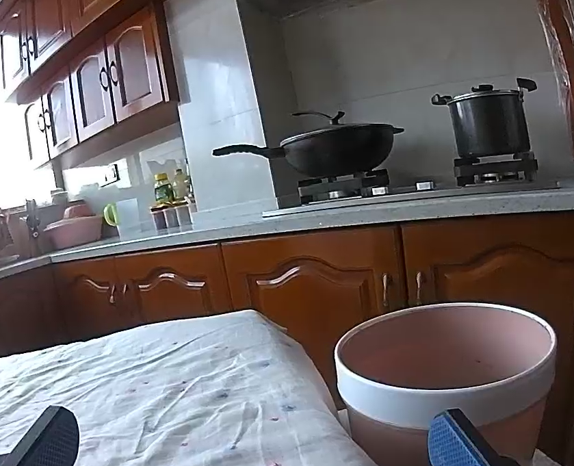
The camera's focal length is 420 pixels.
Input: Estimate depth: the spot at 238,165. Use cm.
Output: roughly 134.1 centimetres
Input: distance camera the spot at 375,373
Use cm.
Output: roughly 40.7 centimetres
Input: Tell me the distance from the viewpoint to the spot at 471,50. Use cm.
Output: roughly 113.5 centimetres
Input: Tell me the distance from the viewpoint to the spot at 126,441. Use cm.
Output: roughly 28.3 centimetres
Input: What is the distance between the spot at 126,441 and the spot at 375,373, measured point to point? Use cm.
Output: roughly 25.0 centimetres
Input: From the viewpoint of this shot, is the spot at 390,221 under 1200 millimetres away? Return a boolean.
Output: true
